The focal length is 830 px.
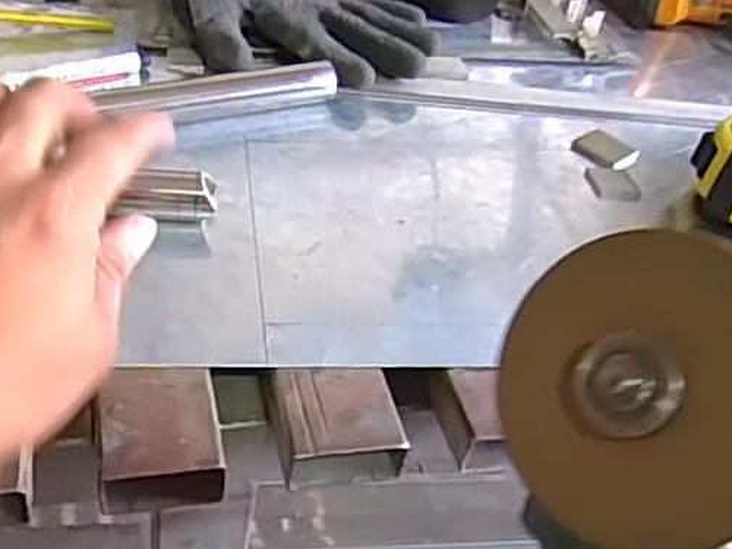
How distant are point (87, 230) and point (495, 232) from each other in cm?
24.9

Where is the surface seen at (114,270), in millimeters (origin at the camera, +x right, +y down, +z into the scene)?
(-99, -2, 318)

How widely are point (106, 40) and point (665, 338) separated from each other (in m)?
0.44

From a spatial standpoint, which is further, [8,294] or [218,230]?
[218,230]

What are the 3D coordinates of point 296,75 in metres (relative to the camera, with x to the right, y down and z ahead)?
(-0.043, -0.124, 0.513)

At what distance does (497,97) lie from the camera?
574 mm

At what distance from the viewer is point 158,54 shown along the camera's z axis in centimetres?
53.8

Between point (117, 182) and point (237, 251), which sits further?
point (237, 251)

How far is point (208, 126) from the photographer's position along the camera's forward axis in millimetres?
494

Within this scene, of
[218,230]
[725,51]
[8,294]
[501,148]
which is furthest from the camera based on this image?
[725,51]

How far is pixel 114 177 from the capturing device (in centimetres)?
29.1

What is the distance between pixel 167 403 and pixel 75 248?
3.74 inches

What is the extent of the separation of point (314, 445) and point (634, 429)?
0.450 ft

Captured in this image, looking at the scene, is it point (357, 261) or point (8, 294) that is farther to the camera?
point (357, 261)

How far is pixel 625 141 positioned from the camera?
0.54 meters

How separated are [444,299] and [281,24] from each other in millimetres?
243

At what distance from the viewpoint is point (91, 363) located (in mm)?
288

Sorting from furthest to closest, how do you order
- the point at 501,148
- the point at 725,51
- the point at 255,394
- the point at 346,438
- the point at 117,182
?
the point at 725,51, the point at 501,148, the point at 255,394, the point at 346,438, the point at 117,182

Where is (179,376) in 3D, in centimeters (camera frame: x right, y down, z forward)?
(-8.0, 4.4, 35.0)

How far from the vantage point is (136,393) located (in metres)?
0.34

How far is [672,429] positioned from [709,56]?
1.679 ft

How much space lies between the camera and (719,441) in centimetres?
23.0

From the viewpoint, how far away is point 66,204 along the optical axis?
269 mm
